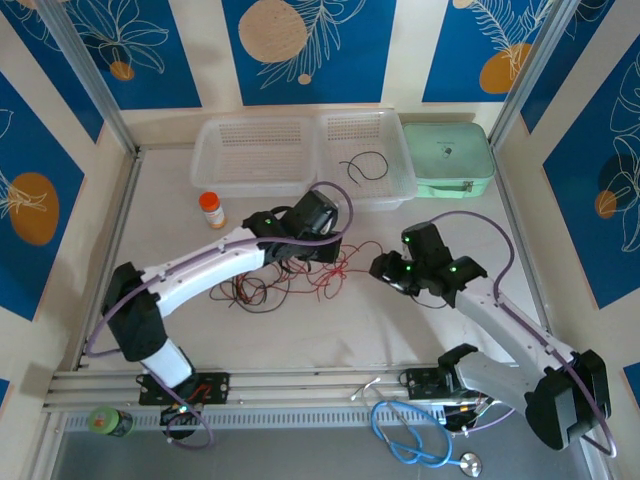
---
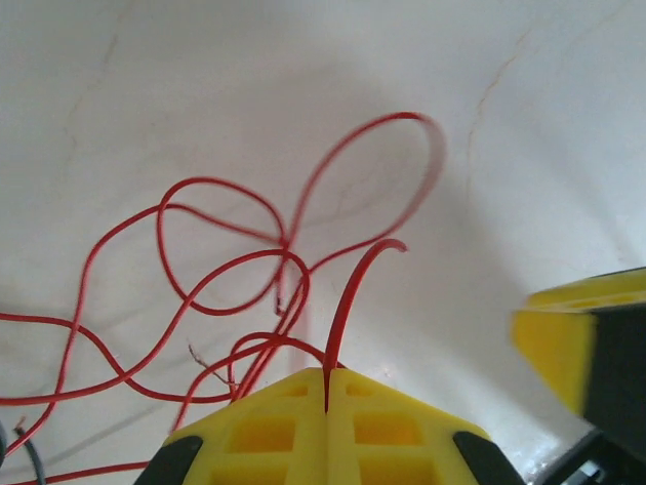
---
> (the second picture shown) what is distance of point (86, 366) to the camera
around 0.217 m
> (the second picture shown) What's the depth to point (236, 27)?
around 0.254 m
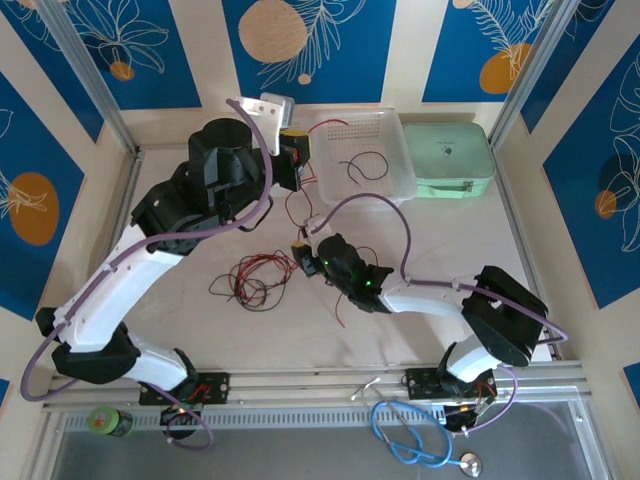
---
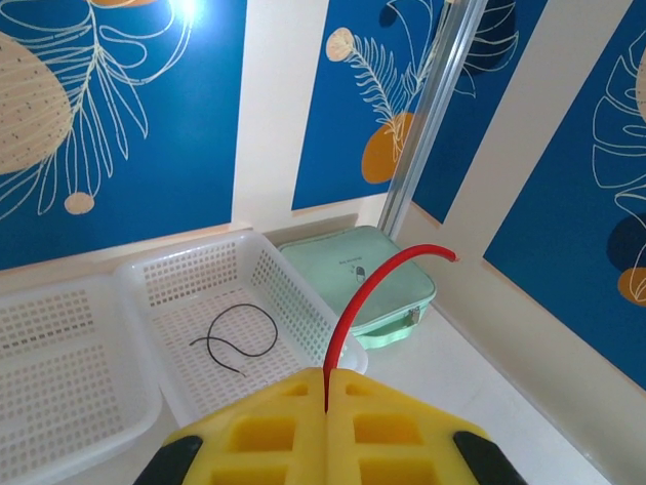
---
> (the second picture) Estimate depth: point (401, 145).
around 0.290 m
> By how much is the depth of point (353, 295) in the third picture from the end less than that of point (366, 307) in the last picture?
0.415 m
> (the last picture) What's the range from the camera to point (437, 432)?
around 0.064 m
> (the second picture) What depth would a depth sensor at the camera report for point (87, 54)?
around 0.225 m
